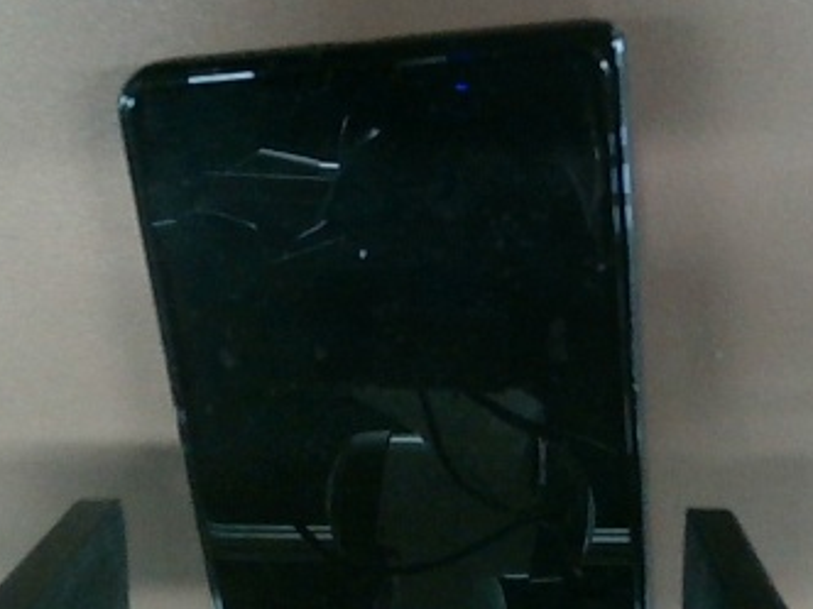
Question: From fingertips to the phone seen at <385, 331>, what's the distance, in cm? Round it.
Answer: around 5cm

